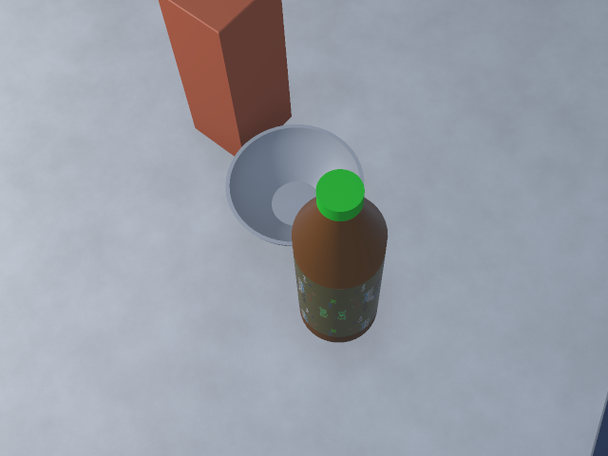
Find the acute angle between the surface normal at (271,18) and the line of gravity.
90 degrees.
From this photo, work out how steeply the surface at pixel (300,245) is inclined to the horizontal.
64 degrees.
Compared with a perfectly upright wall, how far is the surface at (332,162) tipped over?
42 degrees.
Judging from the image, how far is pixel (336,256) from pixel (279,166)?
215 millimetres.
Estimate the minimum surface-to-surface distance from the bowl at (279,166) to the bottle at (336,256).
11 millimetres.
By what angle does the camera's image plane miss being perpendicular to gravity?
26 degrees.
